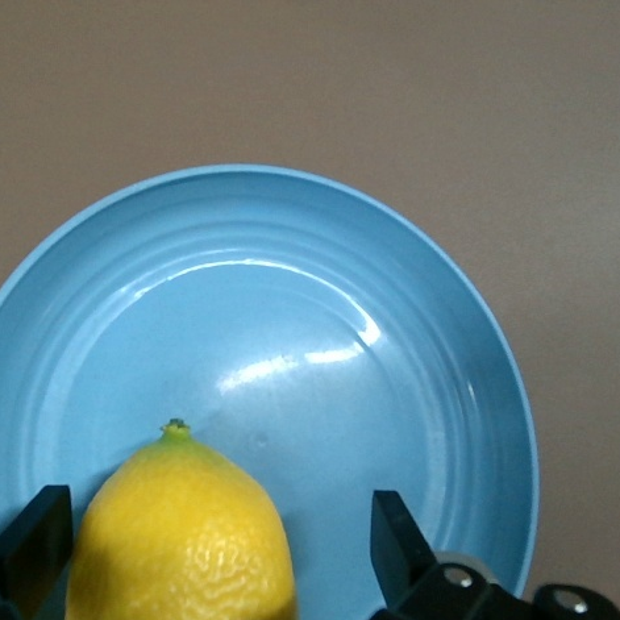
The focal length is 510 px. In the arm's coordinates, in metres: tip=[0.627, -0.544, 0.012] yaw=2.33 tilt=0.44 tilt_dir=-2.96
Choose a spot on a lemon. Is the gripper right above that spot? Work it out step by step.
Lemon: pixel (183, 544)
Going straight down, the gripper lands at: (222, 514)
Error right in the image ≈ -0.017 m
Error up in the image ≈ -0.002 m
Image right, in the arm's axes = (cos(yaw), sin(yaw)) = (cos(2.33), sin(2.33)) = (-0.688, 0.725)
Image up, in the arm's axes = (-sin(yaw), cos(yaw)) = (-0.725, -0.688)
Move = error right × image right + error up × image up = -0.017 × (-0.688, 0.725) + (-0.002) × (-0.725, -0.688) = (0.013, -0.011) m
Goal = tip + move = (0.627, -0.544) + (0.013, -0.011) = (0.640, -0.555) m
Distance to move = √(0.013² + (-0.011)²) = 0.017 m
Lined up (within 0.02 m)? 0.017 < 0.02, so yes
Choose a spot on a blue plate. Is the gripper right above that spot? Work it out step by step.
Blue plate: pixel (356, 291)
Going straight down, the gripper lands at: (222, 514)
Error right in the image ≈ 0.054 m
Error up in the image ≈ 0.080 m
Image right, in the arm's axes = (cos(yaw), sin(yaw)) = (cos(2.33), sin(2.33)) = (-0.688, 0.725)
Image up, in the arm's axes = (-sin(yaw), cos(yaw)) = (-0.725, -0.688)
Move = error right × image right + error up × image up = 0.054 × (-0.688, 0.725) + 0.080 × (-0.725, -0.688) = (-0.095, -0.016) m
Goal = tip + move = (0.627, -0.544) + (-0.095, -0.016) = (0.532, -0.560) m
Distance to move = √((-0.095)² + (-0.016)²) = 0.096 m
Lined up (within 0.02 m)? 0.096 ≥ 0.02, so no
